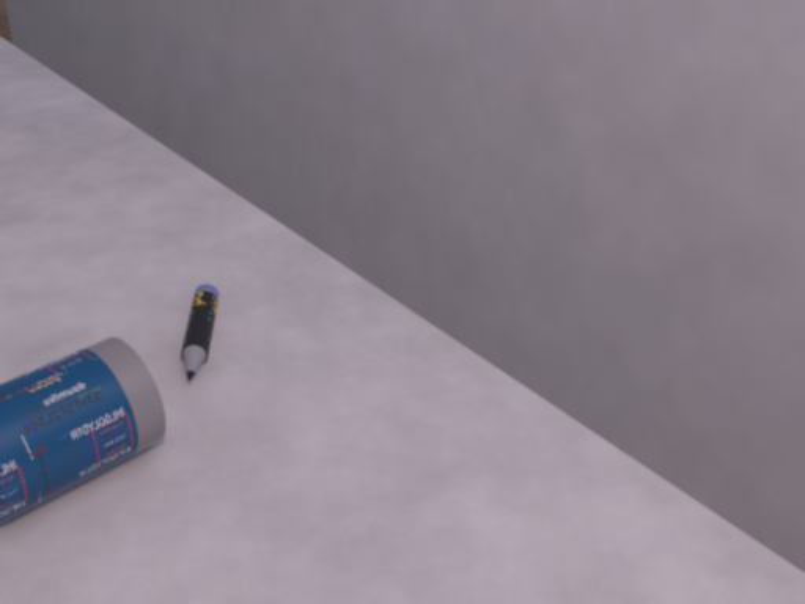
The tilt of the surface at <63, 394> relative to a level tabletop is 27 degrees.
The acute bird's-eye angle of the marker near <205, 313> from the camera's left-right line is 87 degrees.
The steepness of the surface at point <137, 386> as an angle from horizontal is 50 degrees.
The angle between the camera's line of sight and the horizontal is 31 degrees.
